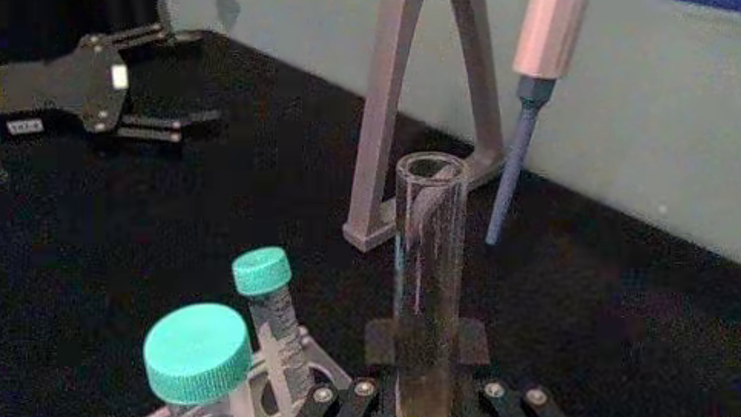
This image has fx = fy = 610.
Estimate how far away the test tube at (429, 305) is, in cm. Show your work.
Real size ~ 1.4 cm
Opposite edges: (395, 305), (458, 306)
Size in the image = sqrt((458 - 395)**2 + (306 - 305)**2) = 63 px
Depth = focal length * real size / size in the image = 610 * 1.4 / 63 = 13.6 cm
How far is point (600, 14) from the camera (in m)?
0.430
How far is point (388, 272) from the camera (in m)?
0.417
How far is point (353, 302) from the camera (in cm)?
38.9
